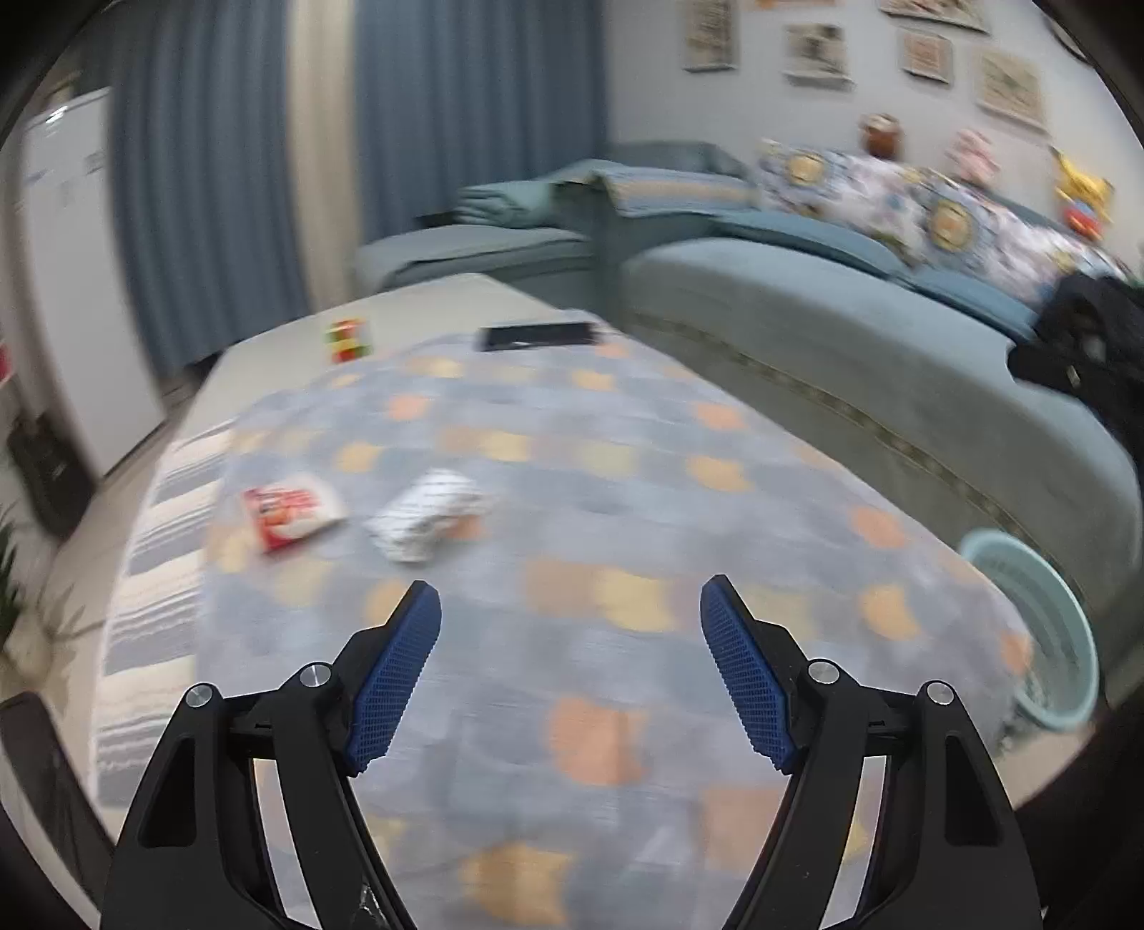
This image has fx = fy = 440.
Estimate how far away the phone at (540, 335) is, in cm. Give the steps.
Actual size ~ 16.4 cm
Edges: (480, 340), (595, 332)
Size in the image = sqrt((595 - 480)**2 + (340 - 332)**2) = 115 px
Depth = focal length * actual size / size in the image = 440 * 16.4 / 115 = 62.7 cm
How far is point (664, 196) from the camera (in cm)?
116.8
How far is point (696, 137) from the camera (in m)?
1.683
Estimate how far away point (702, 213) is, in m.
1.237
